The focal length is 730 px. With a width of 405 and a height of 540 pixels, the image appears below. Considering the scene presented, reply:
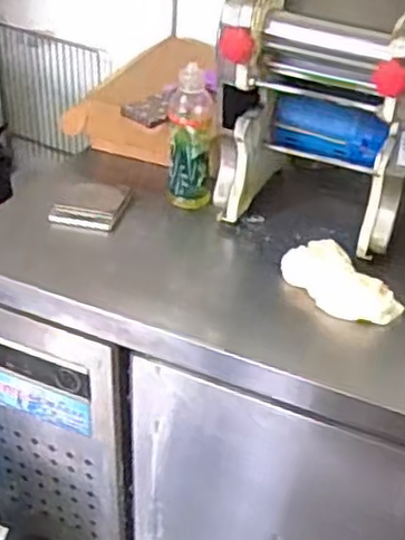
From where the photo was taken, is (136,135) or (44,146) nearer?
(136,135)

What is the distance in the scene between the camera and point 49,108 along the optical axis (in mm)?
1950

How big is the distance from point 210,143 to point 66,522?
28.40 inches

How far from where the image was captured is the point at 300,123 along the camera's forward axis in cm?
117.8

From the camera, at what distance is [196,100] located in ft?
3.98

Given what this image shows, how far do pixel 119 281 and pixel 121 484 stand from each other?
1.099 feet

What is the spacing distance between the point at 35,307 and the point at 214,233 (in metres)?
0.33

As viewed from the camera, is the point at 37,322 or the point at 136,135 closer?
the point at 37,322

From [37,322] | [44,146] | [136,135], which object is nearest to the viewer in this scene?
[37,322]

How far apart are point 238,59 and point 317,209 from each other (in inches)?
13.07

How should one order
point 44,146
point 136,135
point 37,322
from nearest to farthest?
point 37,322 < point 136,135 < point 44,146

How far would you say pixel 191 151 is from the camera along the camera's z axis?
1.20 metres

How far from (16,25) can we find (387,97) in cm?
119.6

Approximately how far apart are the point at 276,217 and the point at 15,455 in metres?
0.61

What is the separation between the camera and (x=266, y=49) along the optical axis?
108.0 cm

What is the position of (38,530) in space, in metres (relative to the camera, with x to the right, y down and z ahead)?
(-0.323, 0.516, 1.444)

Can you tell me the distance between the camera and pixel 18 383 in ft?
3.97

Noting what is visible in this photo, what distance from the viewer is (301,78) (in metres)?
1.09

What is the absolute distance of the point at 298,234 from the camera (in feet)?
3.96

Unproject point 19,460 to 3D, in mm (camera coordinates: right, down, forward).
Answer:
(-320, 335, 1294)

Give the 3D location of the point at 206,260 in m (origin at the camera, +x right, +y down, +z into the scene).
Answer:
(0.009, -0.015, 1.263)

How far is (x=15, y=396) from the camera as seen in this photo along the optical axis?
1221 mm
